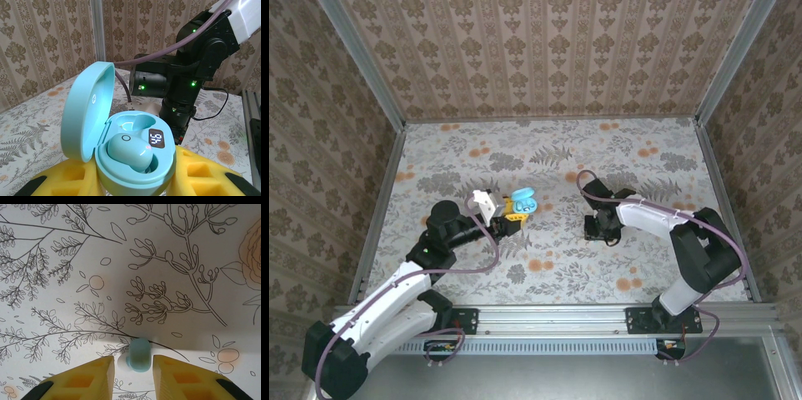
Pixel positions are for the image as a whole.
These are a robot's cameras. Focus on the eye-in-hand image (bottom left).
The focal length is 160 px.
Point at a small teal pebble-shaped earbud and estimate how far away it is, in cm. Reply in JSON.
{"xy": [139, 354], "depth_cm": 9.6}
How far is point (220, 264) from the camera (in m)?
0.083
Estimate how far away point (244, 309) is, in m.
0.089
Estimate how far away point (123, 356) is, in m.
0.110
